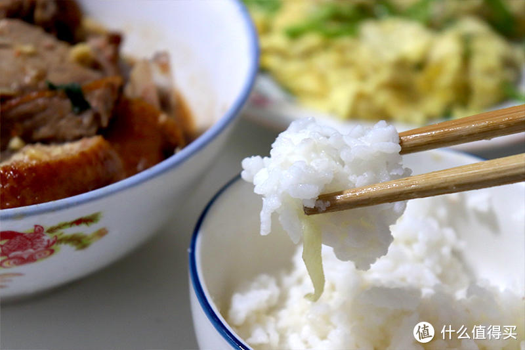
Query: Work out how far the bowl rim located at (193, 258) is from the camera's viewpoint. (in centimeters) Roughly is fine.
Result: 28
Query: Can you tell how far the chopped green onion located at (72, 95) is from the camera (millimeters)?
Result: 312
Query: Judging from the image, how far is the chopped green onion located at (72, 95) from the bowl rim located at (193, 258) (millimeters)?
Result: 83
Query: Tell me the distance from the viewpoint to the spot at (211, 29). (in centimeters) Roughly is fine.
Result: 36
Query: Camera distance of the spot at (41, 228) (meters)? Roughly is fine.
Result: 0.26
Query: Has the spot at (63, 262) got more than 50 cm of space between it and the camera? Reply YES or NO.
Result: NO
